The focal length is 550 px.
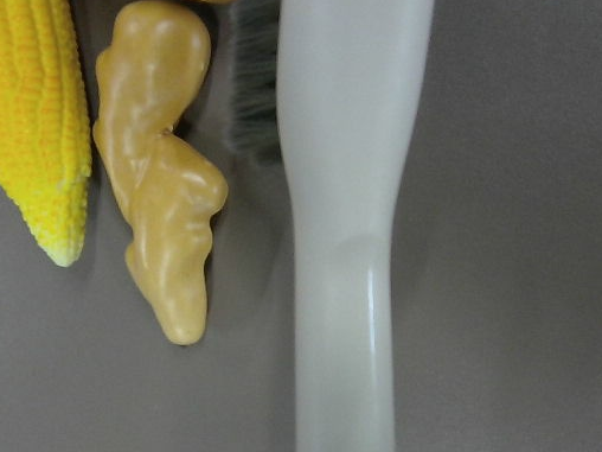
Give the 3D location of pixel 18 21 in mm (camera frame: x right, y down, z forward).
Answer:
(-113, -82, 219)

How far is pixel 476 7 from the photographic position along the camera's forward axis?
0.632 ft

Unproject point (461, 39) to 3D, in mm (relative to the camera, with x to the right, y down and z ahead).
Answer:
(57, -66, 195)

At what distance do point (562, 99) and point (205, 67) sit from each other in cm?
13.3

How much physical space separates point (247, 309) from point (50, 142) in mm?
105

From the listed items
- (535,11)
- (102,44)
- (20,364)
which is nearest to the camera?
(535,11)

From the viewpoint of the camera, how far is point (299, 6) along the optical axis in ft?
0.36

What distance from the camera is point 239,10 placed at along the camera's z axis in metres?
0.13

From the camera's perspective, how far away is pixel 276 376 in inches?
9.27

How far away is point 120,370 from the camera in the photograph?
25.8cm

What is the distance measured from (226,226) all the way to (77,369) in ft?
0.36

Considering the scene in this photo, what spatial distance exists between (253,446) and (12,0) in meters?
0.21

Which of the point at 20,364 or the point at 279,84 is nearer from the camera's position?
the point at 279,84

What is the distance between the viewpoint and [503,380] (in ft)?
0.68

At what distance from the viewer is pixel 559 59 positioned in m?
0.19

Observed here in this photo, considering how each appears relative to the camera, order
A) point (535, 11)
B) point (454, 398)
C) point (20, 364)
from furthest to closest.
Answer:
1. point (20, 364)
2. point (454, 398)
3. point (535, 11)

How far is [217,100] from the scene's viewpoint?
22.8 centimetres

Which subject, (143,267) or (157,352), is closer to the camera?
(143,267)

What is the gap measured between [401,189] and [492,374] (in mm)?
79

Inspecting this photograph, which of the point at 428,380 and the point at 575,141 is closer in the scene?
the point at 575,141

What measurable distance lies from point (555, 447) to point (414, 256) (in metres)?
0.09

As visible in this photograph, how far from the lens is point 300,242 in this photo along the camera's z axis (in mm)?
115

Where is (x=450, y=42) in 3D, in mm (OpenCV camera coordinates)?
(53, -65, 197)
